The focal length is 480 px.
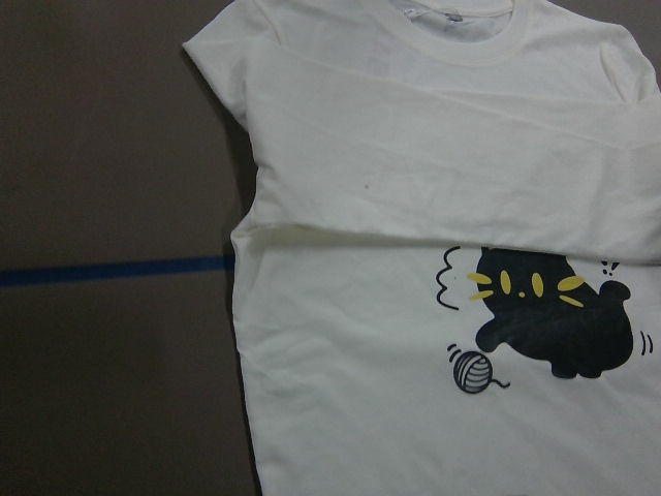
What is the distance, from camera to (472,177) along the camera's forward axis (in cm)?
40.4

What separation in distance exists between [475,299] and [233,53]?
0.264 meters

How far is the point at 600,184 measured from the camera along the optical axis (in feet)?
1.469

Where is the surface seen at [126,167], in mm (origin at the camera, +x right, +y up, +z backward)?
(-136, 55, -320)

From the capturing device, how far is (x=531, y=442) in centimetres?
33.8

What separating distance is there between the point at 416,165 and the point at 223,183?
0.156 metres

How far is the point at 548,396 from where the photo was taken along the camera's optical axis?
13.98 inches

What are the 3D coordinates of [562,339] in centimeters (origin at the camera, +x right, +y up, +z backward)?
(18.1, -6.9, -37.6)

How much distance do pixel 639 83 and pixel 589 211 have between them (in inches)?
7.91

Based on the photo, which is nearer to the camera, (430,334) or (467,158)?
(430,334)

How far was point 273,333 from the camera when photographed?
31.0cm

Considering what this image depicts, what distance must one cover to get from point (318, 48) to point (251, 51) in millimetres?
59

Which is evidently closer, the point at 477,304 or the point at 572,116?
the point at 477,304

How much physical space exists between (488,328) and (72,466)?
0.281 m

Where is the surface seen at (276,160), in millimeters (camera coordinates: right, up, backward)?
(-40, 66, -352)

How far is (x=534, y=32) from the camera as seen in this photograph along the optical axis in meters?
0.493

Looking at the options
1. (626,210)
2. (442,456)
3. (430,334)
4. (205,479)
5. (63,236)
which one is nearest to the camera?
(205,479)

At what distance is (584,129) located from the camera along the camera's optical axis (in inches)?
18.41

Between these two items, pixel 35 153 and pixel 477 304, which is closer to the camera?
pixel 35 153

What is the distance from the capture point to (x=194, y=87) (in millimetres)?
355

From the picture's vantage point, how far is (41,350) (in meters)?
0.270

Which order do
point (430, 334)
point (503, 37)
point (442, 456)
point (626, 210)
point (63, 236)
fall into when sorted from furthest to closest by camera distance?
point (503, 37) > point (626, 210) > point (430, 334) > point (442, 456) > point (63, 236)

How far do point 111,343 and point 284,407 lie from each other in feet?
0.362
